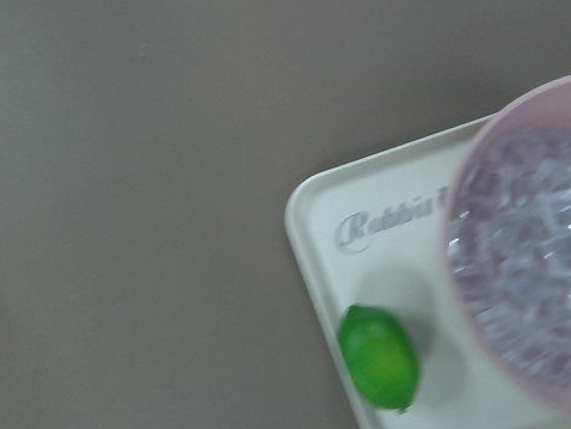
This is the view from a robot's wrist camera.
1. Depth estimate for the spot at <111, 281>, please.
approx. 423 mm
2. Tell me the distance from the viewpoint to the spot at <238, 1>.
approx. 418 mm
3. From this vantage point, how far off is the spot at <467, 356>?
approx. 386 mm
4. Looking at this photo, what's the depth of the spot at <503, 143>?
approx. 348 mm
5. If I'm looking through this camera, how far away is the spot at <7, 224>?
approx. 436 mm
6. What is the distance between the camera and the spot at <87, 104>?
approx. 431 mm
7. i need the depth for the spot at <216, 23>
approx. 420 mm
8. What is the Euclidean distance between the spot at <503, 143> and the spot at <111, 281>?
approx. 295 mm
